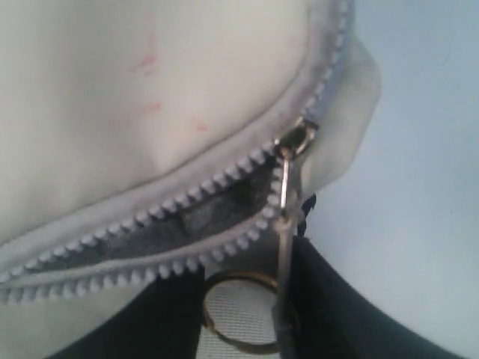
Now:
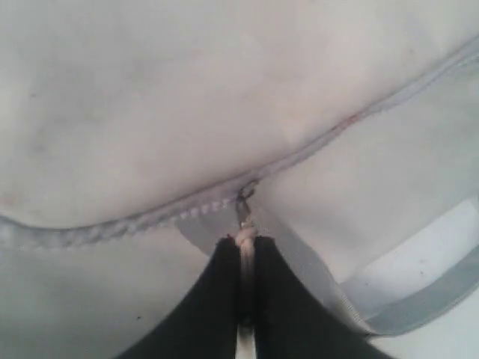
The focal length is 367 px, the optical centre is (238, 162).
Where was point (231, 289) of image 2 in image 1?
on the gripper
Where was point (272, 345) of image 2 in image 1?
on the gripper
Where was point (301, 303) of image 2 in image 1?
on the gripper
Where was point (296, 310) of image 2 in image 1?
on the gripper
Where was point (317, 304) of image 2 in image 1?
on the gripper
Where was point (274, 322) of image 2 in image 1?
on the gripper
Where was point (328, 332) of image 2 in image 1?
on the gripper
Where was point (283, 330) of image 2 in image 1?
on the gripper
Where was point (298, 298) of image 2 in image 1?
on the gripper
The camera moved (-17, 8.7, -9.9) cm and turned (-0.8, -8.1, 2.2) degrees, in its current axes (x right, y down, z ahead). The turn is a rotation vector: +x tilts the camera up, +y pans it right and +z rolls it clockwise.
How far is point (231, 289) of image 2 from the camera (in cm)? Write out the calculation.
Match in image 1: it moves with the camera, so can't triangulate
Depth ≈ 8.5 cm
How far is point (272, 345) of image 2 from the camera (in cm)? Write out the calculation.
Match in image 1: it moves with the camera, so can't triangulate
Depth ≈ 6.7 cm
